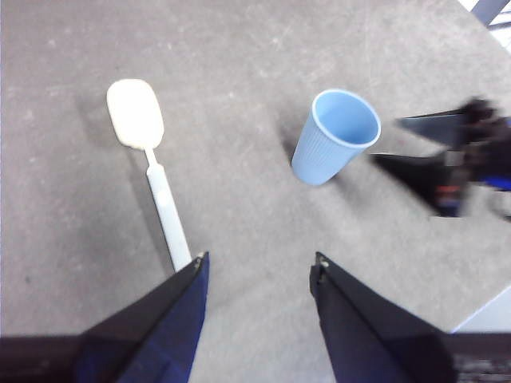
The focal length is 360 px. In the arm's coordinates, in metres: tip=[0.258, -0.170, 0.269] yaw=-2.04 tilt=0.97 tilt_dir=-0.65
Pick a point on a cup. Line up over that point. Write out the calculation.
Cup: at (341, 127)
Going straight down, the gripper lands at: (192, 368)
Offset right in the image ≈ 0.149 m
Offset up in the image ≈ 0.268 m
Image right, in the arm's axes = (cos(yaw), sin(yaw)) = (cos(-2.04), sin(-2.04)) = (-0.452, -0.892)
Image up, in the arm's axes = (-sin(yaw), cos(yaw)) = (0.892, -0.452)
Move = offset right · image right + offset up · image up = 0.149 · (-0.452, -0.892) + 0.268 · (0.892, -0.452) = (0.172, -0.254) m
New position = tip + move = (0.258, -0.170) + (0.172, -0.254) = (0.430, -0.424) m
Length of the move = √(0.172² + (-0.254)²) = 0.307 m
Lined up before the move (within 0.02 m)? 0.307 ≥ 0.02, so no
